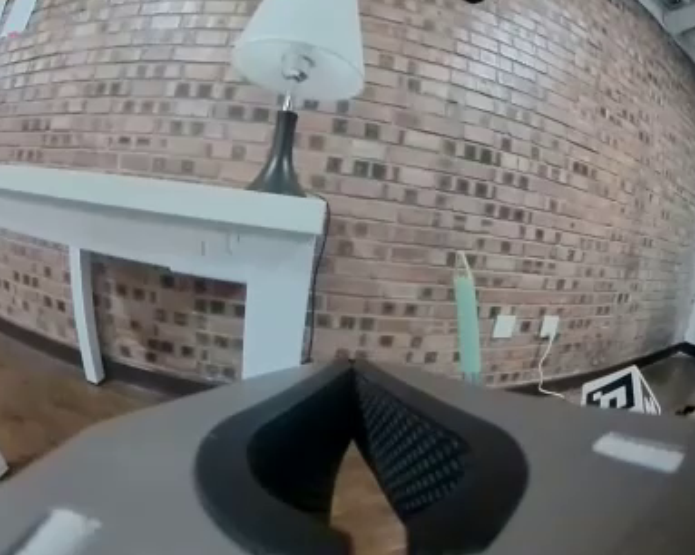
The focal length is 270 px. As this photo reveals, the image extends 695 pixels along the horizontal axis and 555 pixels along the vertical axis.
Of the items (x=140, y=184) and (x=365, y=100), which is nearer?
(x=140, y=184)

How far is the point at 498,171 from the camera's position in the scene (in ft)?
2.709

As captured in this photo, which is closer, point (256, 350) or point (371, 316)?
point (256, 350)

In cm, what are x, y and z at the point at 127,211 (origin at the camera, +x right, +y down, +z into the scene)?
(-18.9, -5.0, 19.3)

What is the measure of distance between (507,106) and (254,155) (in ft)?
2.887

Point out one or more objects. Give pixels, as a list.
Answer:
- broom [467,318]

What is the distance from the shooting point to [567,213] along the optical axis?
90.8 centimetres

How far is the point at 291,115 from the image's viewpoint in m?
0.371

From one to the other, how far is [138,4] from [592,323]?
2317mm

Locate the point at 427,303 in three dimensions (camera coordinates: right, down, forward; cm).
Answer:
(26.9, 9.3, 92.0)

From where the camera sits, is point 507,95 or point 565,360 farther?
point 565,360

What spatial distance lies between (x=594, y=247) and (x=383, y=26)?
1.248 metres

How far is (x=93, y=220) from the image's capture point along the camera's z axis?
0.192 metres

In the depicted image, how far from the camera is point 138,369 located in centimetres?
86.1

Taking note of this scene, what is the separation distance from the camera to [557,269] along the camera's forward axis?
0.969 metres

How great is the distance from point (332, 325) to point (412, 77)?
0.844 metres

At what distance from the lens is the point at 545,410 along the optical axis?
0.202 ft

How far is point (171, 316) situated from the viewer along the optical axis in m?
0.826
